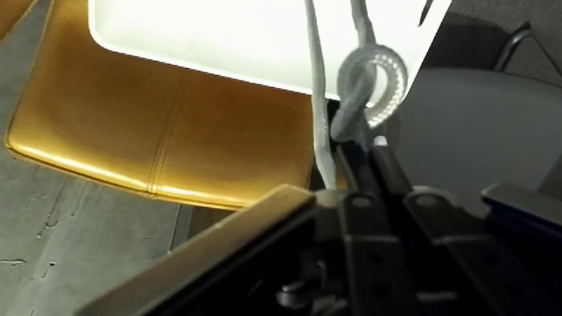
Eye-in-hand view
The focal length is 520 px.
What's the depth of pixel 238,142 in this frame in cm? 64.0 centimetres
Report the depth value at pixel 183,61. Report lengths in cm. 61.4 centimetres
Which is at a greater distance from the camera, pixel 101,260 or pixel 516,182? pixel 516,182
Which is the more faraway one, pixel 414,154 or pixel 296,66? pixel 414,154
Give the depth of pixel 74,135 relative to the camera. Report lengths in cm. 59.2 centimetres
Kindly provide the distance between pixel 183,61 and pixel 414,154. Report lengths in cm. 78.1 centimetres
